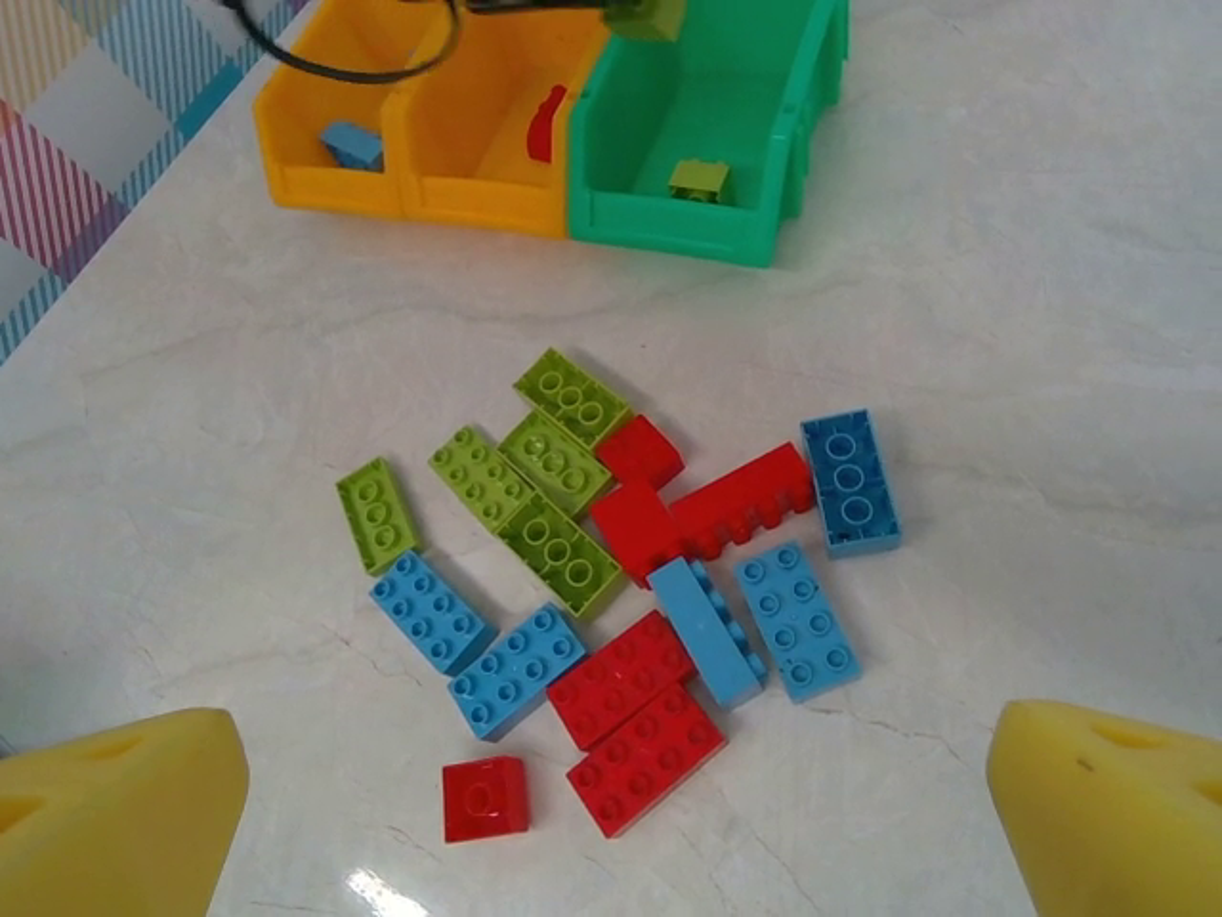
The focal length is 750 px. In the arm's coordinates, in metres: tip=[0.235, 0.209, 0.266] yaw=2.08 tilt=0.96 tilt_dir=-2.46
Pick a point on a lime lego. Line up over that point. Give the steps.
Lime lego: pixel (699, 178)
Spot straight below the gripper: (762, 818)
Error right in the picture ≈ 0.003 m
Error up in the picture ≈ 0.325 m
Picture right, in the arm's axes = (cos(yaw), sin(yaw)) = (cos(2.08), sin(2.08)) = (-0.487, 0.873)
Picture up, in the arm's axes = (-sin(yaw), cos(yaw)) = (-0.873, -0.487)
Move = error right × picture right + error up × picture up = 0.003 × (-0.487, 0.873) + 0.325 × (-0.873, -0.487) = (-0.285, -0.156) m
Target = tip + move = (0.235, 0.209) + (-0.285, -0.156) = (-0.050, 0.053) m
Distance to move = √((-0.285)² + (-0.156)²) = 0.325 m
Lined up before moving (within 0.02 m)? 0.325 ≥ 0.02, so no
